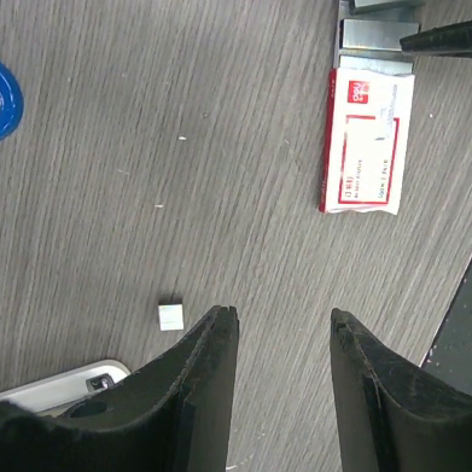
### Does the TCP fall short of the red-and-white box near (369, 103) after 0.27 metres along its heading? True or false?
False.

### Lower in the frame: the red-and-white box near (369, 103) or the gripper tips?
The gripper tips.

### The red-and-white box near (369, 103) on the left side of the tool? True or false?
False.

